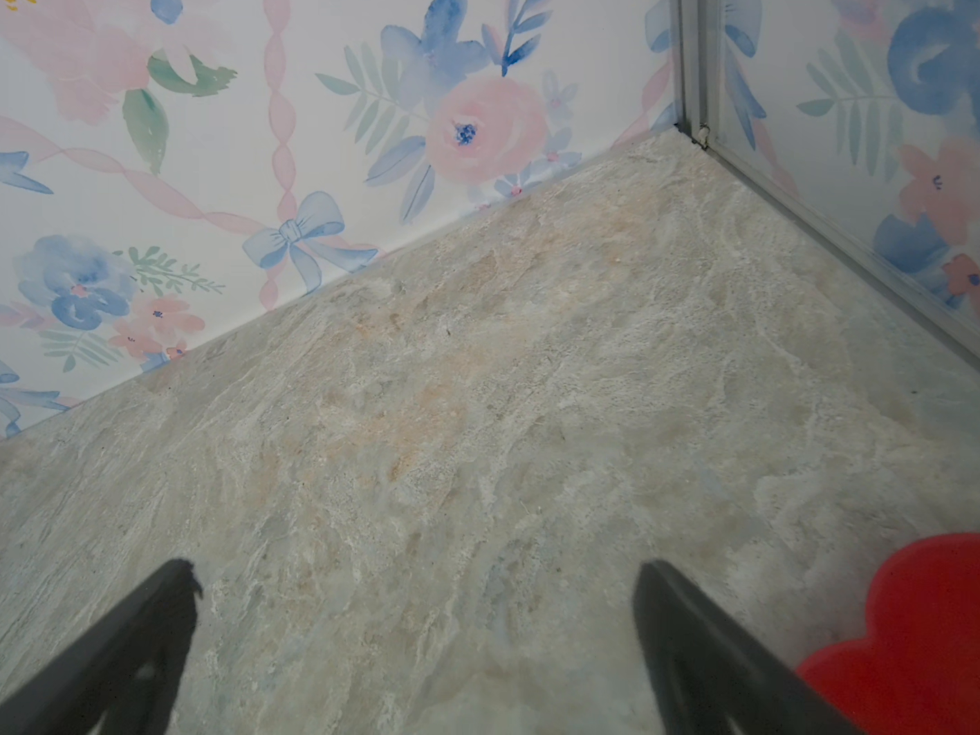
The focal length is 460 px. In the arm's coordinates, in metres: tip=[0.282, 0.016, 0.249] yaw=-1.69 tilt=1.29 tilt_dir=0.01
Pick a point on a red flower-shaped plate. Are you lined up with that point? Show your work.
Red flower-shaped plate: at (973, 631)
Spot straight below the gripper: below the picture
Error right in the picture ≈ 0.168 m
Error up in the picture ≈ 0.028 m
Picture right, in the arm's axes = (cos(yaw), sin(yaw)) = (cos(-1.69), sin(-1.69)) = (-0.119, -0.993)
Picture up, in the arm's axes = (-sin(yaw), cos(yaw)) = (0.993, -0.119)
Move = error right * picture right + error up * picture up = 0.168 * (-0.119, -0.993) + 0.028 * (0.993, -0.119) = (0.008, -0.170) m
Target = tip + move = (0.282, 0.016) + (0.008, -0.170) = (0.290, -0.154) m
Distance to move = sqrt(0.008^2 + (-0.170)^2) = 0.170 m
Lined up (within 0.02 m)? 0.170 >= 0.02, so no
